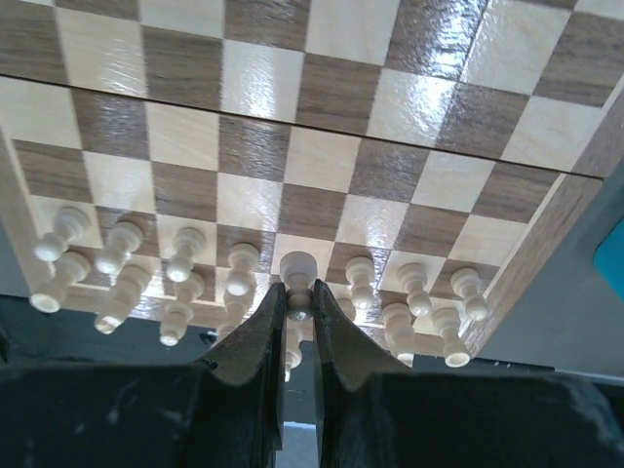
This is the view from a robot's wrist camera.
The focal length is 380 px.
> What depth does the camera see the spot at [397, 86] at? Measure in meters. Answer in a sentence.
The spot at [397, 86] lies at roughly 0.151 m from the camera.
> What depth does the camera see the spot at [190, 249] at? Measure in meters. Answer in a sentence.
The spot at [190, 249] lies at roughly 0.192 m from the camera.
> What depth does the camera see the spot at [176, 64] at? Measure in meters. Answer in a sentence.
The spot at [176, 64] lies at roughly 0.148 m from the camera.
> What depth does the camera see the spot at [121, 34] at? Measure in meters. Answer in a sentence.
The spot at [121, 34] lies at roughly 0.142 m from the camera.
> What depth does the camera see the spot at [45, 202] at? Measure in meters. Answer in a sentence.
The spot at [45, 202] lies at roughly 0.189 m from the camera.
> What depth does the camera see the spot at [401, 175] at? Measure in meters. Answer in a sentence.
The spot at [401, 175] lies at roughly 0.174 m from the camera.
